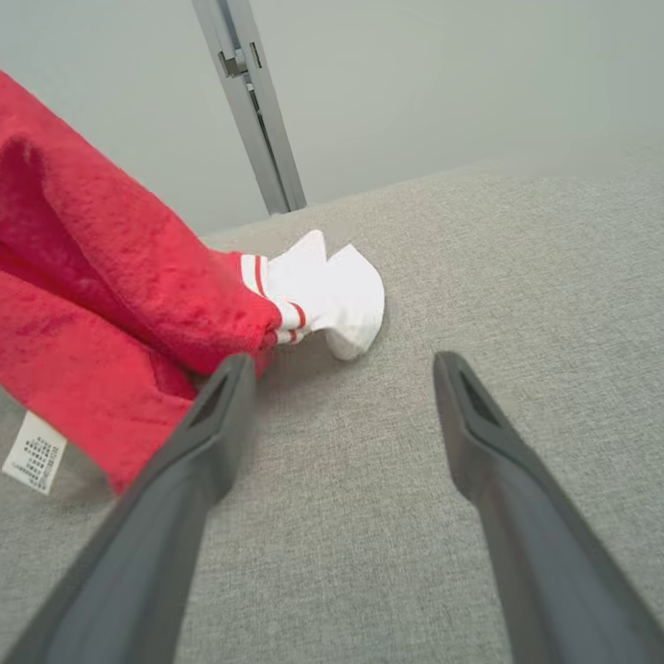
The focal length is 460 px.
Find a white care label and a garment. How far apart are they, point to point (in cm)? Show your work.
White care label: at (37, 453), depth: about 20.5 cm
Garment: at (90, 302), depth: about 21.6 cm
Difference in the image plane: about 7.2 cm
Depth difference = 21.6 - 20.5 = 1.1 cm
Total distance = sqrt(difference in the image plane^2 + depth difference^2) = sqrt(7.2^2 + 1.1^2) = 7.3 cm
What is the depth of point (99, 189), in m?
0.195
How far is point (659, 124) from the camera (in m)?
0.742
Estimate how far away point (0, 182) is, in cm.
18.7
